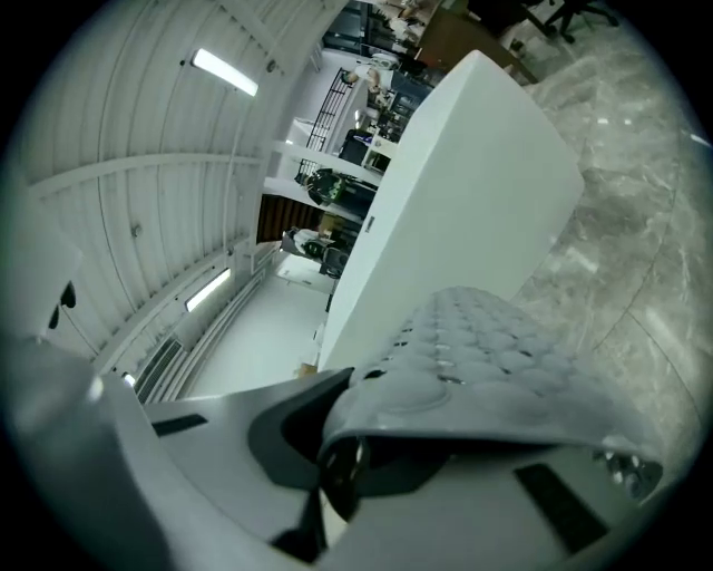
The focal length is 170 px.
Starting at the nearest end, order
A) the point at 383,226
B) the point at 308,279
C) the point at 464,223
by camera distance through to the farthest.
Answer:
the point at 464,223 < the point at 383,226 < the point at 308,279

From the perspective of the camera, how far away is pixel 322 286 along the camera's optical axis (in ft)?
17.226

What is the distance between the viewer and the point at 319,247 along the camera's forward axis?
253.6 cm

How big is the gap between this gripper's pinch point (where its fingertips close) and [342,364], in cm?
72.5

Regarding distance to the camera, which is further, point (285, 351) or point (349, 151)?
point (285, 351)

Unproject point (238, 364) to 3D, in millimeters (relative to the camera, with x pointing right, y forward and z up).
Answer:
(-2309, 2669, -1520)

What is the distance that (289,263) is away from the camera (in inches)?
210.22

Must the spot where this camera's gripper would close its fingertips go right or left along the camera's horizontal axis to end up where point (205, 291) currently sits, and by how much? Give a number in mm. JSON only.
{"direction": "left", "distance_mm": 2455}

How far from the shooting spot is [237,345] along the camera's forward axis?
293.1cm

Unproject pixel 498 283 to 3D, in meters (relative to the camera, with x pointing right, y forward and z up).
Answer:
(0.472, 0.471, 0.006)

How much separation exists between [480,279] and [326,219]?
3315mm

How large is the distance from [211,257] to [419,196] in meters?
3.429

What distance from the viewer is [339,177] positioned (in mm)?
1975

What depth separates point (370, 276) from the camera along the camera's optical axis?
1.521 feet

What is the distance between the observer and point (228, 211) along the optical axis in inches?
98.99

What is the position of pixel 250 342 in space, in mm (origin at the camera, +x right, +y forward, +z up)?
(-2296, 3098, -1217)

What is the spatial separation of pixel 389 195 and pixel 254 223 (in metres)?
3.851

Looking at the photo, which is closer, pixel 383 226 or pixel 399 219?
pixel 399 219

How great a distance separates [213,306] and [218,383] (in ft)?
5.027

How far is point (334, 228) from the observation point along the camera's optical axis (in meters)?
3.217

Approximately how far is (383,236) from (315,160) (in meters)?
3.239

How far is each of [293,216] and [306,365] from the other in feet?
12.517

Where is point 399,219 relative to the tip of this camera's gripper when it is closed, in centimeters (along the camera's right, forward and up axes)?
(10.3, 26.6, 20.8)

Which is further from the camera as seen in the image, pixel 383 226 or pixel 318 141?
pixel 318 141

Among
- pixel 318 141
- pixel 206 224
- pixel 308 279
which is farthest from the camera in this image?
pixel 318 141

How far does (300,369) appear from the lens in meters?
2.475

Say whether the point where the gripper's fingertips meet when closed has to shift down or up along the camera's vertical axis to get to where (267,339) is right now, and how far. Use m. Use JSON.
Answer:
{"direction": "down", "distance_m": 1.144}
